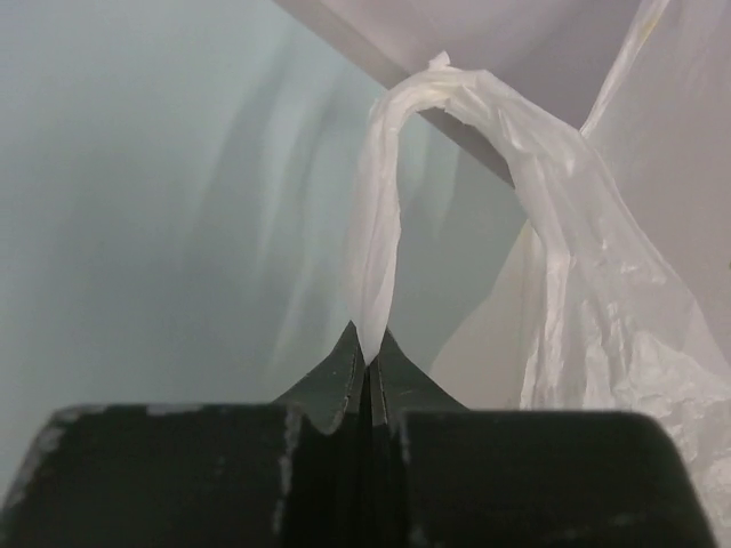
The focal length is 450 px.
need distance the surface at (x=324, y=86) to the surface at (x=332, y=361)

Looks like 158 mm.

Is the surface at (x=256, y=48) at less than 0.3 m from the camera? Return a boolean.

true

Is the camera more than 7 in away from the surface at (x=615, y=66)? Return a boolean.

true

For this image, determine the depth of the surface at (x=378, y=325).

Somewhere near 135 mm.

